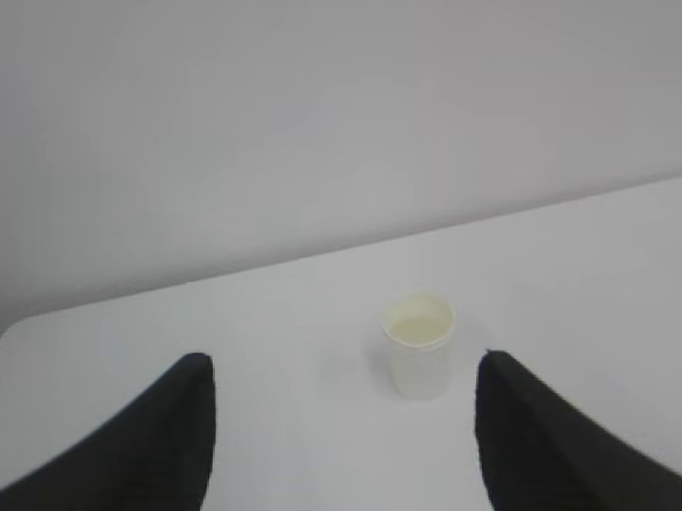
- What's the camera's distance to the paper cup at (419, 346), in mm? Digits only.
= 481
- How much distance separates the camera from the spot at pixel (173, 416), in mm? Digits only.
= 95
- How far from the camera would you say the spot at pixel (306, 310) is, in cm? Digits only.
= 66.2
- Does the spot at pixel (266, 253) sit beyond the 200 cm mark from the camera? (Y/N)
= N
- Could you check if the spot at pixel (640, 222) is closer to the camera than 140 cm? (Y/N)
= Y
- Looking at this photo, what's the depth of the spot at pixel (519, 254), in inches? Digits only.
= 27.4
